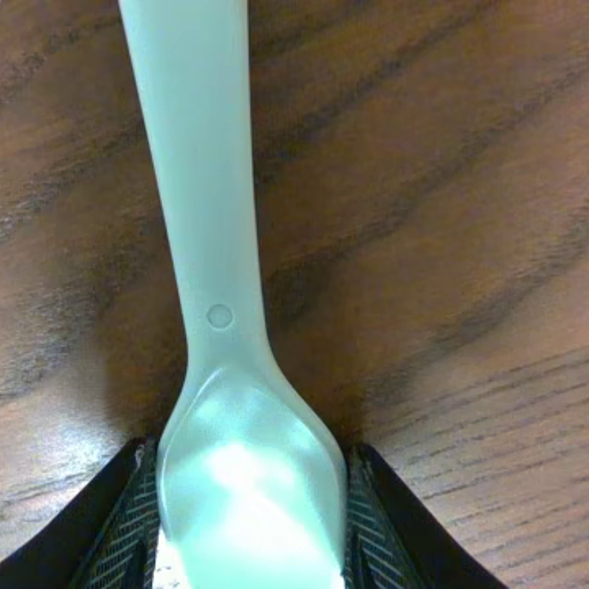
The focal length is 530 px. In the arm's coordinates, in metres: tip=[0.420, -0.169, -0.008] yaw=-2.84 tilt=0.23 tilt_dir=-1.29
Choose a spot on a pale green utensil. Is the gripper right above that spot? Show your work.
Pale green utensil: pixel (249, 458)
Where the gripper would land: (246, 487)
Offset right in the picture ≈ 0.000 m
Offset up in the picture ≈ 0.009 m
Picture right, in the arm's axes = (cos(yaw), sin(yaw)) = (cos(-2.84), sin(-2.84)) = (-0.955, -0.297)
Picture up, in the arm's axes = (-sin(yaw), cos(yaw)) = (0.297, -0.955)
Move = offset right × picture right + offset up × picture up = 0.000 × (-0.955, -0.297) + 0.009 × (0.297, -0.955) = (0.003, -0.009) m
Target = tip + move = (0.420, -0.169) + (0.003, -0.009) = (0.423, -0.178) m
Distance to move = √(0.003² + (-0.009)²) = 0.009 m
Lined up (within 0.02 m)? 0.009 < 0.02, so yes
